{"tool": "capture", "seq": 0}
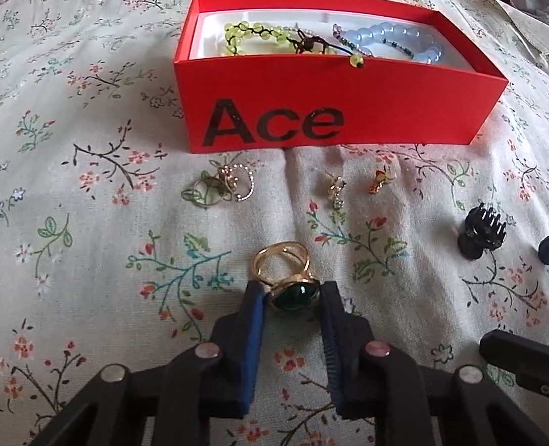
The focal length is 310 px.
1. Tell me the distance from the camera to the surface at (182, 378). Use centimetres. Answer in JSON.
{"value_cm": 6.7}
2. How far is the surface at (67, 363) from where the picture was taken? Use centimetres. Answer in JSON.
{"value_cm": 9.5}
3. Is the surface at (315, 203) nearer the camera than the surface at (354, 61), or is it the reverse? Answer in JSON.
{"value": "surface at (354, 61)"}
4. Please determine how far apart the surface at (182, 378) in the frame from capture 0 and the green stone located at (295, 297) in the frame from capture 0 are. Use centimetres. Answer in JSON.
{"value_cm": 5.6}
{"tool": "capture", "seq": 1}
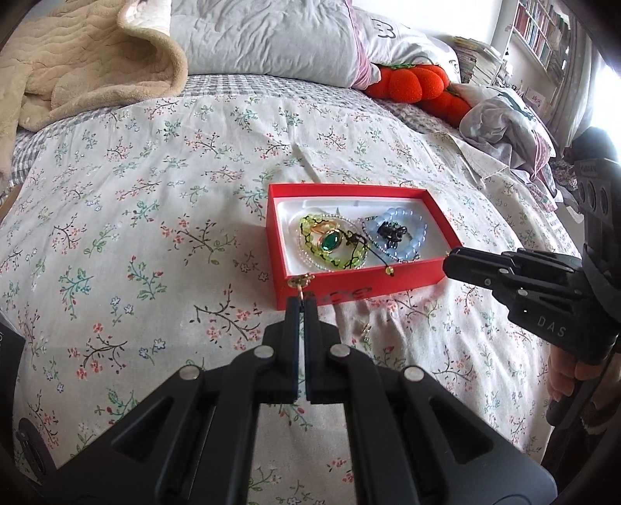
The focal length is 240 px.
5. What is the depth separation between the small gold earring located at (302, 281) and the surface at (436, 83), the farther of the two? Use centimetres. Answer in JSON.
{"value_cm": 45.4}
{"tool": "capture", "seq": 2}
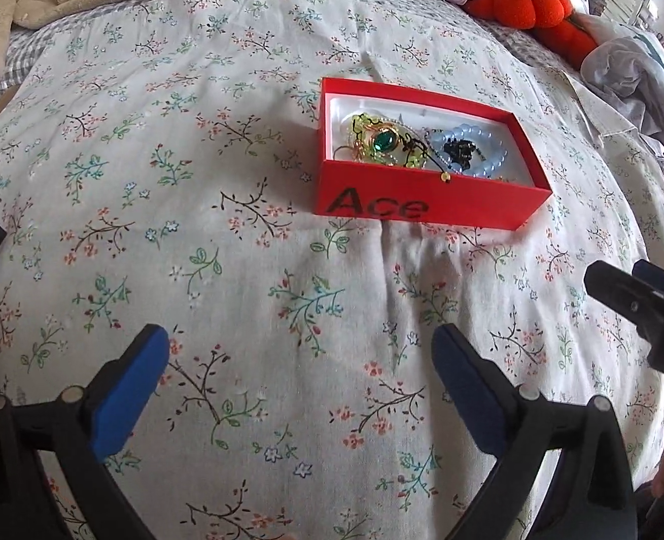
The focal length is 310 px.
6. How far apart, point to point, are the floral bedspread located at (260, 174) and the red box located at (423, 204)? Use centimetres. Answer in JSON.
{"value_cm": 11.9}
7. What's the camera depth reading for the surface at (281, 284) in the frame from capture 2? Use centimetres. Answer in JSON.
{"value_cm": 19.2}
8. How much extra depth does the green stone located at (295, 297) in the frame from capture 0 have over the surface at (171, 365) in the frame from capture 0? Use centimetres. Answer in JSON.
{"value_cm": 4.2}
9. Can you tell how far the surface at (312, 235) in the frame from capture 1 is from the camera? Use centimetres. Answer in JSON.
{"value_cm": 19.0}
